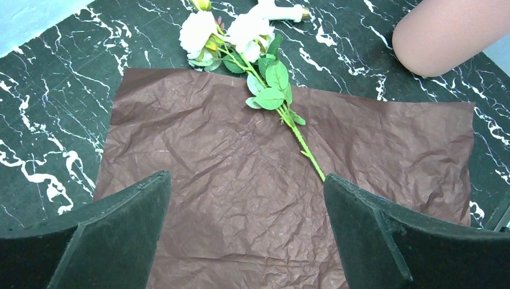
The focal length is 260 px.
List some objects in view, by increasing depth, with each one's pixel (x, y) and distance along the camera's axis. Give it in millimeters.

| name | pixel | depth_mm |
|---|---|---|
| white artificial rose | [199, 26] | 362 |
| brown wrapping paper | [246, 209] | 372 |
| white artificial rose | [251, 35] | 379 |
| pink vase | [436, 37] | 389 |

